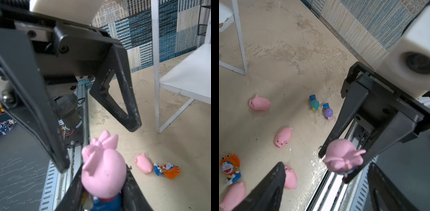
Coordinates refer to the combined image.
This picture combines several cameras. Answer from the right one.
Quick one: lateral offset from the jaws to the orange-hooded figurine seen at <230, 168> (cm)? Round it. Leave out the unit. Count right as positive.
-18
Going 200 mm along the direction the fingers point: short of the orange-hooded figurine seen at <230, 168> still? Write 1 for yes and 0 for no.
0
